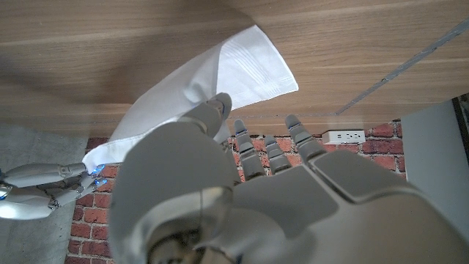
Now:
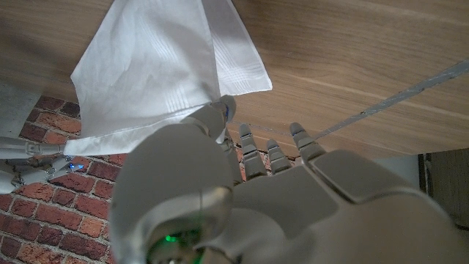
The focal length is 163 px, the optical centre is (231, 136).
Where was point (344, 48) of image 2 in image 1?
[359, 38]
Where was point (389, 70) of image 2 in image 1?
[401, 42]
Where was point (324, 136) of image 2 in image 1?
[349, 107]
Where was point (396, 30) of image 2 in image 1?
[400, 16]
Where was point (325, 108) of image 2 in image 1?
[347, 84]
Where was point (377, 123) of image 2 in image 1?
[399, 84]
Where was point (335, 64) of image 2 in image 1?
[352, 50]
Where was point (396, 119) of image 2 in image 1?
[416, 76]
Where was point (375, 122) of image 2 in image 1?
[397, 83]
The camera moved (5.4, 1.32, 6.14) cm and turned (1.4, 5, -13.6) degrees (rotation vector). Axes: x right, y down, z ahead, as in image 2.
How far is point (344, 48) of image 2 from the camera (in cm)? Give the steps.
In image 1: (359, 38)
Lens distortion: small, but non-square pixels can throw off triangulation
Depth ≈ 17.9 cm
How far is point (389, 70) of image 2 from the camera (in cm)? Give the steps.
In image 1: (401, 42)
Lens distortion: small, but non-square pixels can throw off triangulation
Depth ≈ 19.0 cm
